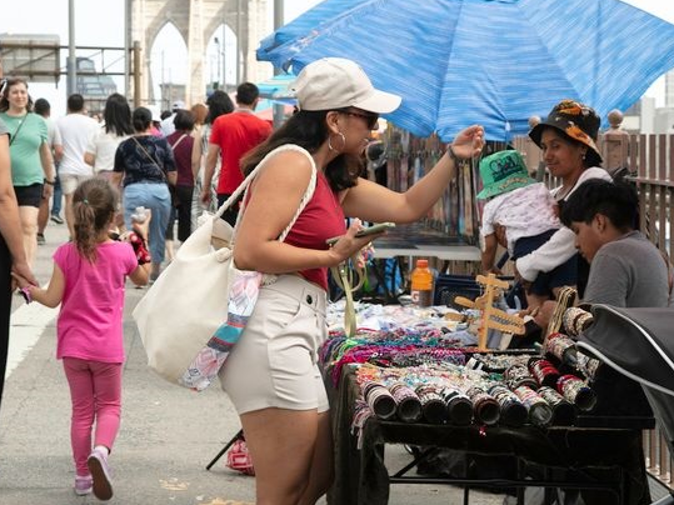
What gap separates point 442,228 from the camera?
11.5m

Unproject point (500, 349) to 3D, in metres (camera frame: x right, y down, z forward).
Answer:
(0.68, 0.40, 5.87)

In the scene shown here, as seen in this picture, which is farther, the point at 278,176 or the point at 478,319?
the point at 478,319

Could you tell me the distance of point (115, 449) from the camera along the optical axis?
26.2ft

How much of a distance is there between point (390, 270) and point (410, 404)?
732cm

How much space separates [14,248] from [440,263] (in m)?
5.64

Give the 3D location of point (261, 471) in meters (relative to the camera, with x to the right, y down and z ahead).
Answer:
(-0.25, 0.72, 4.63)

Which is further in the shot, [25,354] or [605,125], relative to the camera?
[25,354]

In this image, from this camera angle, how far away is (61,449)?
7.91 meters

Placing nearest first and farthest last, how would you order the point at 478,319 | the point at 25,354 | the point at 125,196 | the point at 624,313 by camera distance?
1. the point at 624,313
2. the point at 478,319
3. the point at 25,354
4. the point at 125,196

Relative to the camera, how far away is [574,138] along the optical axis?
21.0 ft

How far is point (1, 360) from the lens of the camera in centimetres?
688

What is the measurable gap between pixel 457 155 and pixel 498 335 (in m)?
1.19

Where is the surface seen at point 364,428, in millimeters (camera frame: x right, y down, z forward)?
(91, 582, 4699)

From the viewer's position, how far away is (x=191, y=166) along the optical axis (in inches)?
655

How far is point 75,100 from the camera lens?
1776 cm

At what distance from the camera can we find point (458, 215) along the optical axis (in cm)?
1077

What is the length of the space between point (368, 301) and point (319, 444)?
16.3 feet

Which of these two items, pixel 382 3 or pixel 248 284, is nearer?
pixel 248 284

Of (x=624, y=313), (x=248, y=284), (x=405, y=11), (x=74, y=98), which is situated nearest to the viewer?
(x=624, y=313)

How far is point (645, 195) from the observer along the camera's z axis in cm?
726

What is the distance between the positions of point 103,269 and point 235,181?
454 cm

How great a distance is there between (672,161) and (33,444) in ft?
12.7
